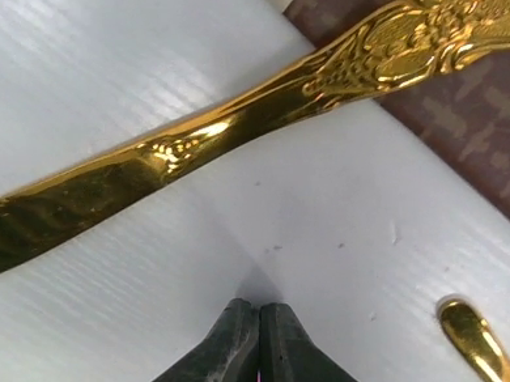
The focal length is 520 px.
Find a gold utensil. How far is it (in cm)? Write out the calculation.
Location: (464, 326)
Opposite edges: (468, 362), (497, 340)
Size in the image = √((497 − 468)² + (362 − 340)²) = 36 px
Real size ≈ 1.1 cm
Distance from the camera = focal length × real size ÷ size in the image = 520 × 1.1 ÷ 36 = 15.9 cm
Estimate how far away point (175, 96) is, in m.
0.121
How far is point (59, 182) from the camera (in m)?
0.132
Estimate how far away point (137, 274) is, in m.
0.145
